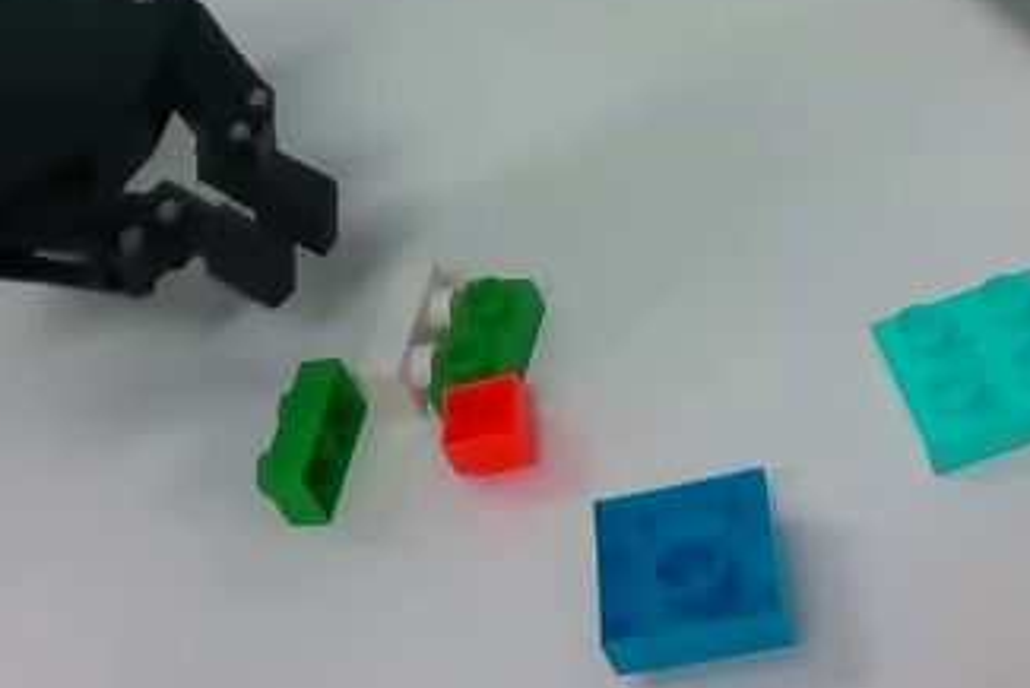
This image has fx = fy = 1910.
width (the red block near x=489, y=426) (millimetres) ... 18
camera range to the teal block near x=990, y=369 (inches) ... 13.6
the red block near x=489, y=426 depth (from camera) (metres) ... 0.377
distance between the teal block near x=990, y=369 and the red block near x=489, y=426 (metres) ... 0.095
